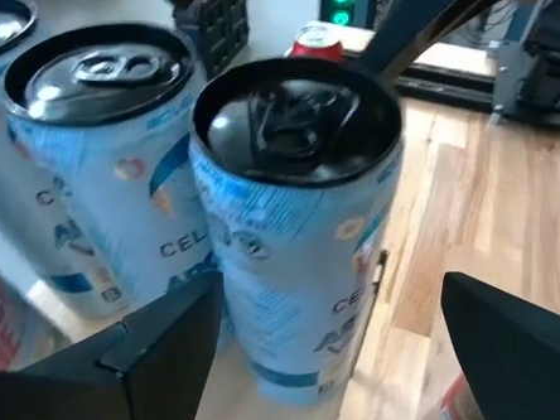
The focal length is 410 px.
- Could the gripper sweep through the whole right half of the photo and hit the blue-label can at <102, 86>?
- No.
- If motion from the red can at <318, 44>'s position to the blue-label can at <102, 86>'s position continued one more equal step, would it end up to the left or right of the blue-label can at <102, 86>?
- Left.
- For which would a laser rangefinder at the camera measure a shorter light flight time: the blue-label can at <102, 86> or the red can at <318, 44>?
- The blue-label can.
